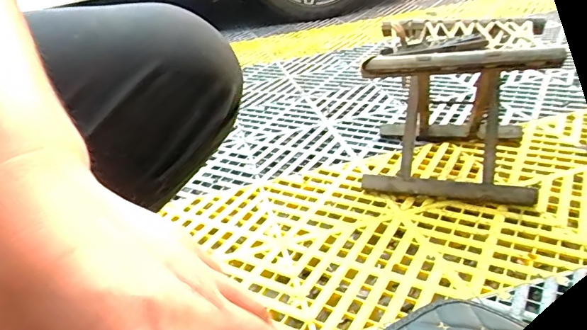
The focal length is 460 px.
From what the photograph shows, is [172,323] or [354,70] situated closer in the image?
[172,323]

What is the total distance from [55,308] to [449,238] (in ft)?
2.052

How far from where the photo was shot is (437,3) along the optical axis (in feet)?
8.524

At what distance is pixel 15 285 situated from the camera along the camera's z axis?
0.151m

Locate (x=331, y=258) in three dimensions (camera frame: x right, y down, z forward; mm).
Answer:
(56, 138, 675)

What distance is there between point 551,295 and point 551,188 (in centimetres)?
26.5

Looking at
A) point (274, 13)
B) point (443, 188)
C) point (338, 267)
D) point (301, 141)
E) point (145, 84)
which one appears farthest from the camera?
point (274, 13)

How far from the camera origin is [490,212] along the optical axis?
73.6cm

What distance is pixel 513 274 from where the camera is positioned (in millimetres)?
611

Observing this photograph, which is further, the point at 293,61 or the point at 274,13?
the point at 274,13

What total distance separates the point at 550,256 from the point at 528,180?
21.8cm

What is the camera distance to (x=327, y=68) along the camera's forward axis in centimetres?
153.6

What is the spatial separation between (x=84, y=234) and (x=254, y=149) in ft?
2.797

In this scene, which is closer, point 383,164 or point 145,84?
point 145,84

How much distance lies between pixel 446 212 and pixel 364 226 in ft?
0.448

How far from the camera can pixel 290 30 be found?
2.211 m

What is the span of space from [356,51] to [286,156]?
31.64 inches

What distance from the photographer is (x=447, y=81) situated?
1.270 meters

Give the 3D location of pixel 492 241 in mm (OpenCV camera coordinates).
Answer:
(292, 112, 672)

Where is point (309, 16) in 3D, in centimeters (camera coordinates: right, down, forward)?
(7.9, -73.9, 227.7)

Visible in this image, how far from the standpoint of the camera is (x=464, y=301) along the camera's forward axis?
560 mm

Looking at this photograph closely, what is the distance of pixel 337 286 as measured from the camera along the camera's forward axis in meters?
0.638

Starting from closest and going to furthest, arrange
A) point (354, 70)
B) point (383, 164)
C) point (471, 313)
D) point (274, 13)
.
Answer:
1. point (471, 313)
2. point (383, 164)
3. point (354, 70)
4. point (274, 13)
